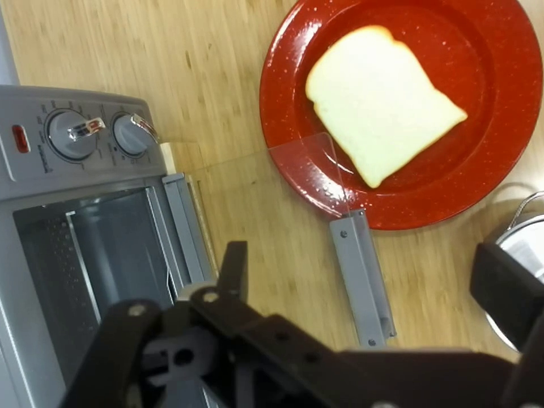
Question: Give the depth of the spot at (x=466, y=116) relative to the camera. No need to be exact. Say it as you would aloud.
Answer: Thirty-seven centimetres

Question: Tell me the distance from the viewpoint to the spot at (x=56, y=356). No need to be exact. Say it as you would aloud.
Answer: Thirty centimetres

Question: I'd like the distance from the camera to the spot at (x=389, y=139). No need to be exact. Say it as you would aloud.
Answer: Forty centimetres

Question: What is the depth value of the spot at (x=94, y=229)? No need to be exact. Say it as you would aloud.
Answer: Forty-five centimetres

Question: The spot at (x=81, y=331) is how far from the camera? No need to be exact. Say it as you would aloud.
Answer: Forty-three centimetres

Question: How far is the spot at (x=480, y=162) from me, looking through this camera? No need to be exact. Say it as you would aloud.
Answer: Thirty-eight centimetres

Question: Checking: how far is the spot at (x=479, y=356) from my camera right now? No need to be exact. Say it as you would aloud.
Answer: Nine centimetres

